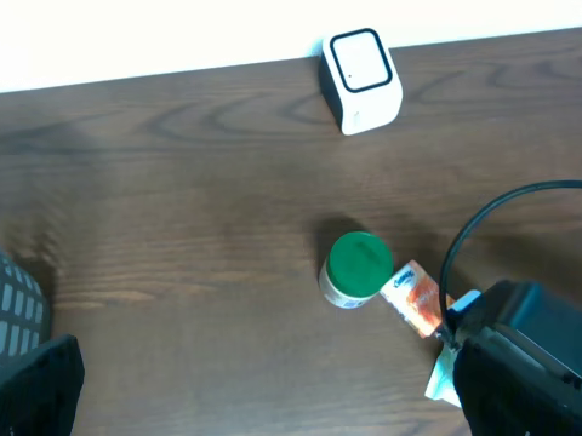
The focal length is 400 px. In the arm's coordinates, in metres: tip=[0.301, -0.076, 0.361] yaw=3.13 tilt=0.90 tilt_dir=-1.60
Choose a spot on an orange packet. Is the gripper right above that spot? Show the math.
Orange packet: at (410, 291)
Going straight down, the gripper lands at: (256, 393)
Error right in the picture ≈ 0.174 m
Error up in the picture ≈ 0.108 m
Picture right, in the arm's axes = (cos(yaw), sin(yaw)) = (cos(3.13), sin(3.13)) = (-1.000, 0.012)
Picture up, in the arm's axes = (-sin(yaw), cos(yaw)) = (-0.012, -1.000)
Move = error right · picture right + error up · picture up = 0.174 · (-1.000, 0.012) + 0.108 · (-0.012, -1.000) = (-0.175, -0.106) m
Goal = tip + move = (0.301, -0.076) + (-0.175, -0.106) = (0.126, -0.182) m
Length of the move = √((-0.175)² + (-0.106)²) = 0.205 m
Lined up (within 0.02 m)? 0.205 ≥ 0.02, so no
